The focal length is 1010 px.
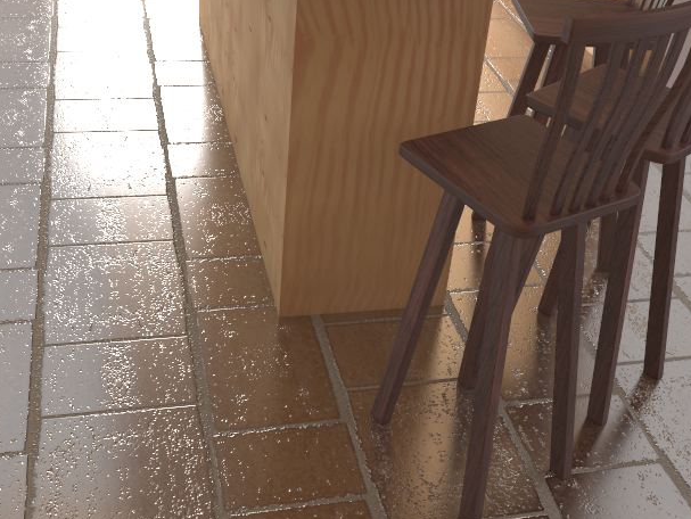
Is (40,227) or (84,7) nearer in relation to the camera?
(40,227)

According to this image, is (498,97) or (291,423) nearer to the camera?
(291,423)

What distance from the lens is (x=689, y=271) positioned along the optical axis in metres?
3.53

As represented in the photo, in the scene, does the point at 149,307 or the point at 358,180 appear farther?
the point at 149,307

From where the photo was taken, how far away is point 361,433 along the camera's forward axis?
8.98 ft

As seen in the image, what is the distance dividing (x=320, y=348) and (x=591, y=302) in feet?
3.11

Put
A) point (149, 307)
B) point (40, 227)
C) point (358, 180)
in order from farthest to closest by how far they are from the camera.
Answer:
1. point (40, 227)
2. point (149, 307)
3. point (358, 180)

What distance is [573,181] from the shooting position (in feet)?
7.27

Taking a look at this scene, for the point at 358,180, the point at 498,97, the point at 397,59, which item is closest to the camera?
the point at 397,59

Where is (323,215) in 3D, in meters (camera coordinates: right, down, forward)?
(-0.06, -0.13, 2.96)

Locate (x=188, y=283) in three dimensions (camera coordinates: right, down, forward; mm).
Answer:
(-500, 77, 3238)

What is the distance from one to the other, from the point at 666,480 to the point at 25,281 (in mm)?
1982

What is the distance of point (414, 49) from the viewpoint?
8.90 feet

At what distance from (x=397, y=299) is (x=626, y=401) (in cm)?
76

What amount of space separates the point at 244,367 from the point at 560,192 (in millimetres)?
1225

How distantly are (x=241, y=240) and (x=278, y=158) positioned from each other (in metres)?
0.56

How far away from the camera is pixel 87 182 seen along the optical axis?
3.71 m

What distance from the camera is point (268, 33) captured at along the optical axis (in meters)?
3.04

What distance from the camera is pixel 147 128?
4.10 m

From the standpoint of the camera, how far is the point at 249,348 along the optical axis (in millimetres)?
2995

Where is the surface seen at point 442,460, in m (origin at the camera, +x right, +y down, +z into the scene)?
(0.26, 0.53, 2.67)

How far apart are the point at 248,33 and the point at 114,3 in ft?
6.77

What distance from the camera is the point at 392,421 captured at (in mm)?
2782
